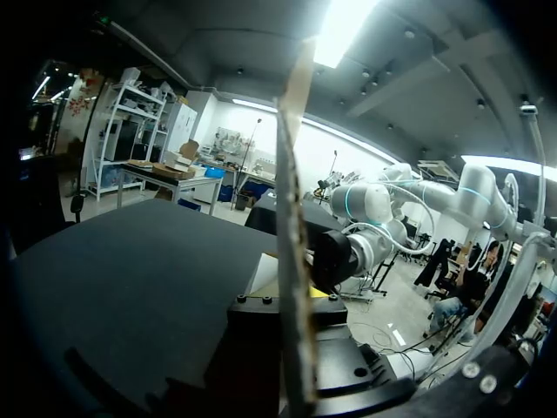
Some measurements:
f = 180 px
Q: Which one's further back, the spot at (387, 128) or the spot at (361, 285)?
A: the spot at (387, 128)
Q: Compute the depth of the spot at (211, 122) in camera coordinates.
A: 419 centimetres
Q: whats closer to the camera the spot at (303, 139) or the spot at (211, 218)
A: the spot at (211, 218)
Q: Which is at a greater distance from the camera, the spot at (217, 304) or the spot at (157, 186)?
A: the spot at (157, 186)
